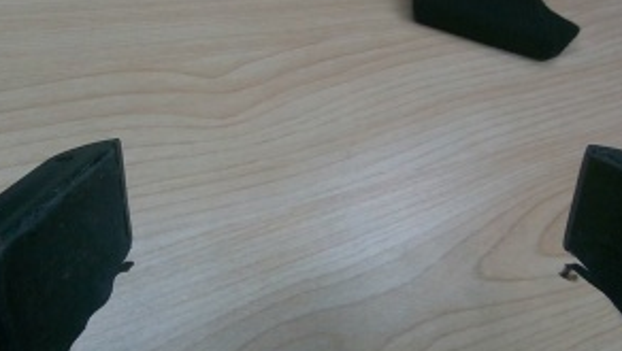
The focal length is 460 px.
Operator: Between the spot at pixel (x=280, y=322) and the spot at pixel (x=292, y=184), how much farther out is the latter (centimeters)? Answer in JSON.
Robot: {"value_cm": 3.3}
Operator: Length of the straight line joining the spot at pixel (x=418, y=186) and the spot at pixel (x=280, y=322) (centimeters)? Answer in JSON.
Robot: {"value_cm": 7.5}
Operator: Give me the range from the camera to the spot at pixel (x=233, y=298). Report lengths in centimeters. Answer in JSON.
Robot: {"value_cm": 13.5}
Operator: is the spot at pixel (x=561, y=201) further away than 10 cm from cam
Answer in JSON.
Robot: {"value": true}
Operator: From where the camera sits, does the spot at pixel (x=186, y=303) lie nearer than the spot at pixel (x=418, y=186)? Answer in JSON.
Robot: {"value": true}
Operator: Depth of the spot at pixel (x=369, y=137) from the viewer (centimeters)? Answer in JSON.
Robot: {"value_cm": 18.8}
